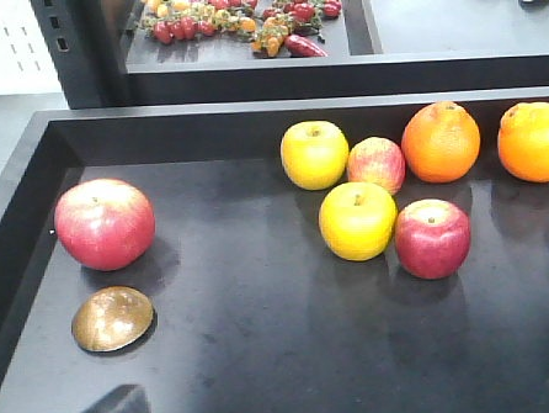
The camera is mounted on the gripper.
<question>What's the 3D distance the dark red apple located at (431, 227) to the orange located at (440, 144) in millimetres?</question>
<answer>145 millimetres</answer>
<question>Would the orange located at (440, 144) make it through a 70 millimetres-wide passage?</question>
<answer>no</answer>
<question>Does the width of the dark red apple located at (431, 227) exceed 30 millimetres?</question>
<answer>yes</answer>
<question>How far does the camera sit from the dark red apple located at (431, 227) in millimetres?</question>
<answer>592 millimetres</answer>
